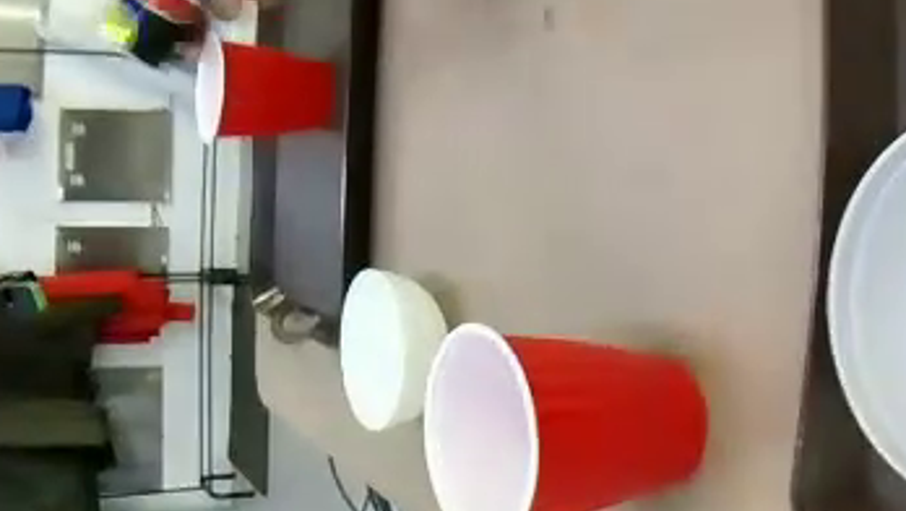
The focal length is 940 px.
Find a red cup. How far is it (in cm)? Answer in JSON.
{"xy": [548, 431], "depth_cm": 36.5}
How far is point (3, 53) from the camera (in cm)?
344.3
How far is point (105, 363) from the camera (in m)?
4.14
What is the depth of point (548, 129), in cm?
53.7
